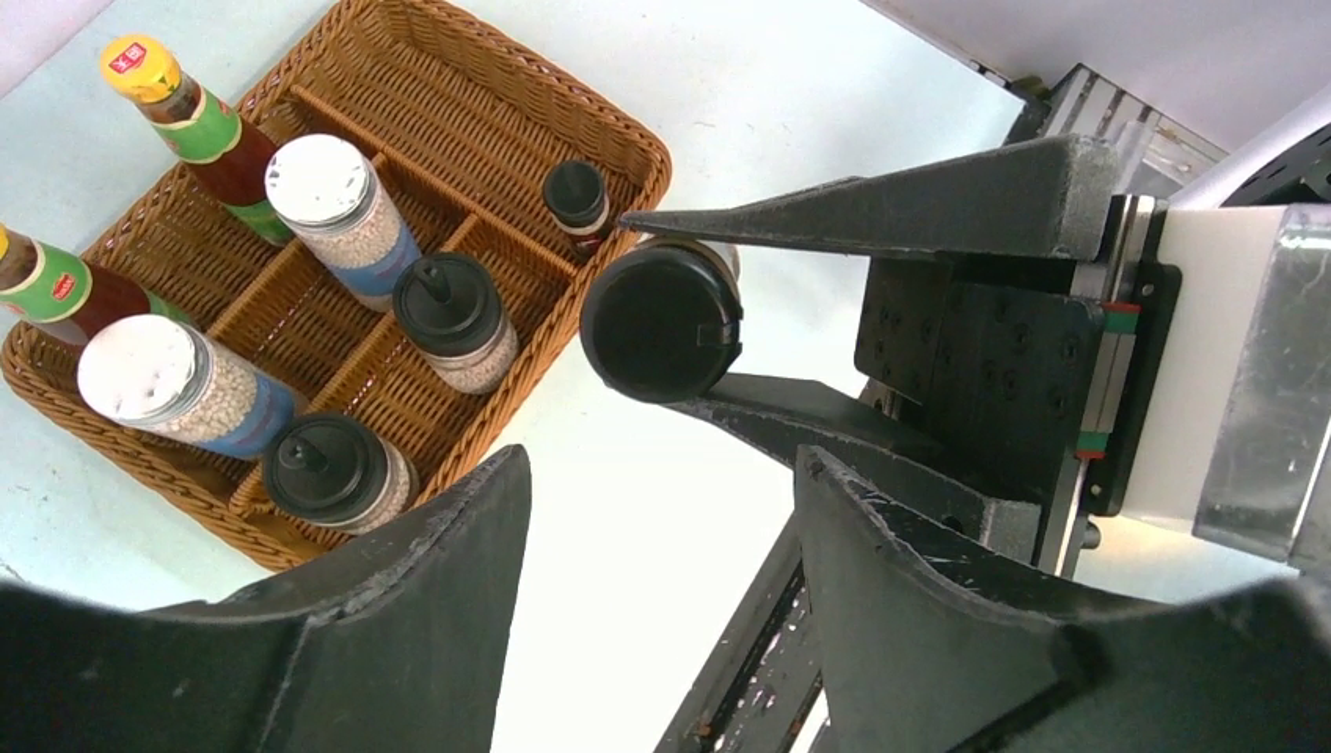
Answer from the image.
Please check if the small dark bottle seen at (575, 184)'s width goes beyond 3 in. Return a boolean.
False
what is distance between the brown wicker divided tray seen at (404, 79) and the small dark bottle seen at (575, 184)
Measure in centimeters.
Somewhere around 23.8 cm.
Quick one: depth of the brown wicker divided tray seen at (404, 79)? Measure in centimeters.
It's 56.2 cm away.
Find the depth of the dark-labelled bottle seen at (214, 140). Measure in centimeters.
The depth is 38.7 cm.
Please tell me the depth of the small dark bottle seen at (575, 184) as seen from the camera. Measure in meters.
0.438 m.
